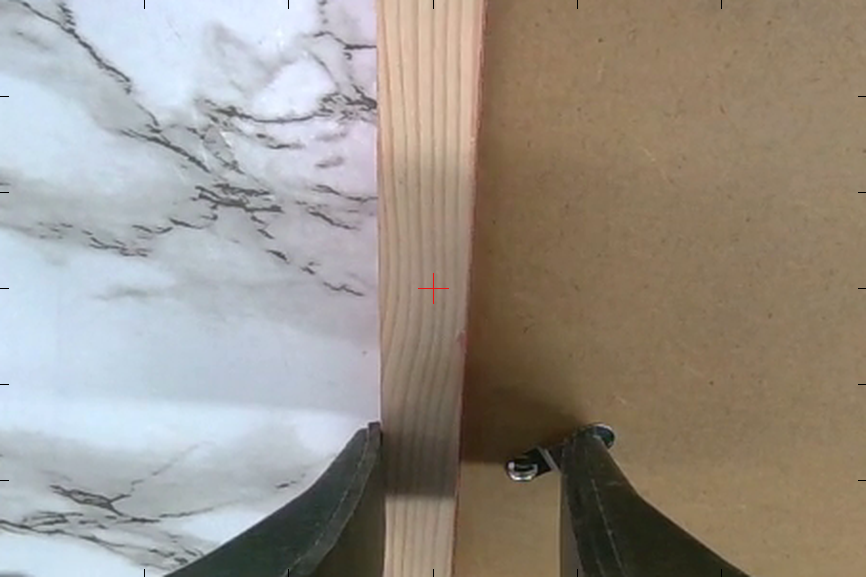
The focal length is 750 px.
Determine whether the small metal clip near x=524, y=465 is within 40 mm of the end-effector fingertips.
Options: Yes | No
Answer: Yes
